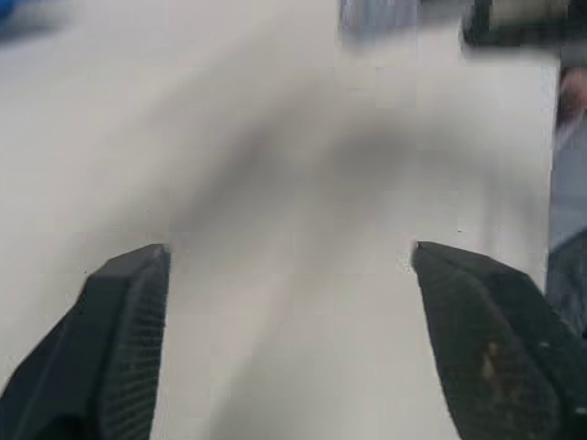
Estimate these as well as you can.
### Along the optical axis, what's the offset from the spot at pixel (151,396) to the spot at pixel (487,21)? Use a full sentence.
The spot at pixel (487,21) is more remote from the camera than the spot at pixel (151,396) by 8.0 centimeters.

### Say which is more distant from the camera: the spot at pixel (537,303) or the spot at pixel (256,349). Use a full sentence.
Comparing the spot at pixel (537,303) with the spot at pixel (256,349), the object at greater depth is the spot at pixel (256,349).

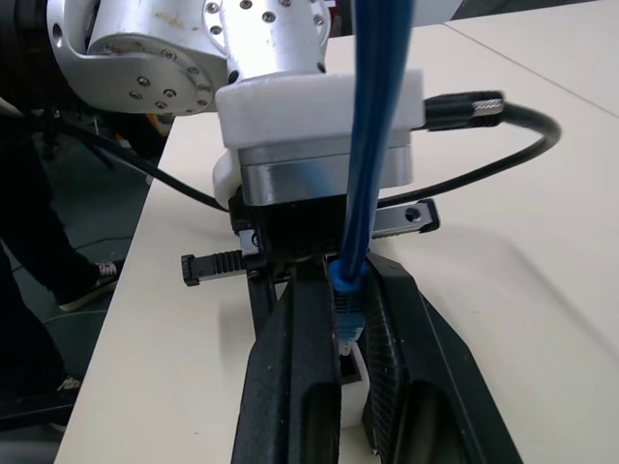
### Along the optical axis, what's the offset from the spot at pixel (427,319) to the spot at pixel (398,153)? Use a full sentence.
The spot at pixel (398,153) is more remote from the camera than the spot at pixel (427,319) by 3.1 centimeters.

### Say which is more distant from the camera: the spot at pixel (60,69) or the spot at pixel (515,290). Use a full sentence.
Comparing the spot at pixel (60,69) with the spot at pixel (515,290), the object at greater depth is the spot at pixel (515,290).

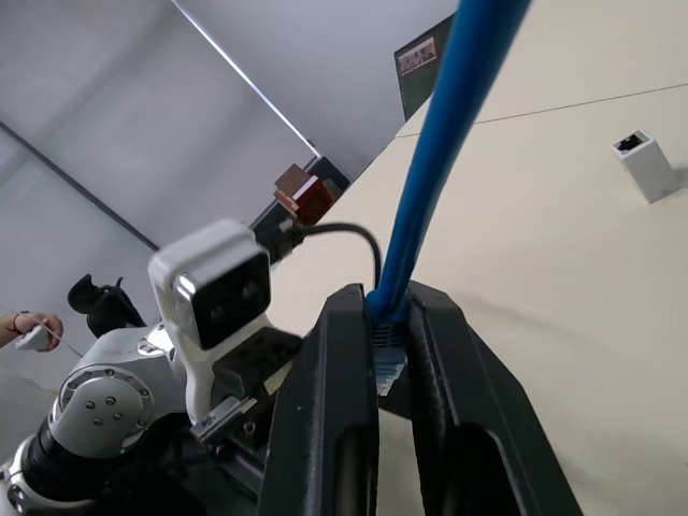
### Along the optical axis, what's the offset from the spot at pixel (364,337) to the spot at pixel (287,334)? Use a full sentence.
The spot at pixel (287,334) is more remote from the camera than the spot at pixel (364,337) by 12.7 centimeters.

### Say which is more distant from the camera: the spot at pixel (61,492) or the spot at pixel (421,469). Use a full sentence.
Comparing the spot at pixel (61,492) with the spot at pixel (421,469), the object at greater depth is the spot at pixel (61,492).

